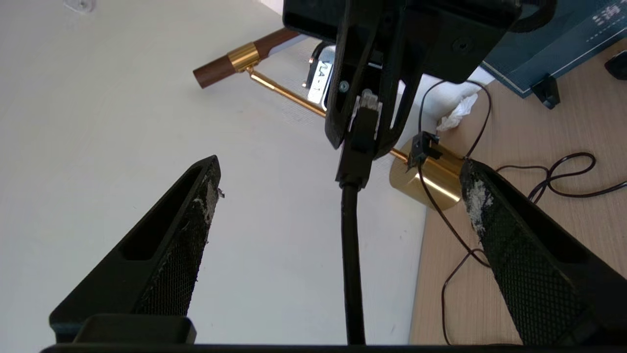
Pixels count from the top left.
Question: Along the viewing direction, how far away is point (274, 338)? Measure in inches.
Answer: Around 17.1 in.

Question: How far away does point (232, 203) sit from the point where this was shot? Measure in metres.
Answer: Its depth is about 0.499 m.

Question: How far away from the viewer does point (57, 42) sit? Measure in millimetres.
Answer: Point (57, 42) sits about 496 mm away.

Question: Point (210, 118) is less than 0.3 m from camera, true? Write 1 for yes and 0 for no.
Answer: 0

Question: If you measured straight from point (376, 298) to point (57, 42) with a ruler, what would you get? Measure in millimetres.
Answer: approx 651 mm

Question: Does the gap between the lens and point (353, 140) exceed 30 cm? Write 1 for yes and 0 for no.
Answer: 0

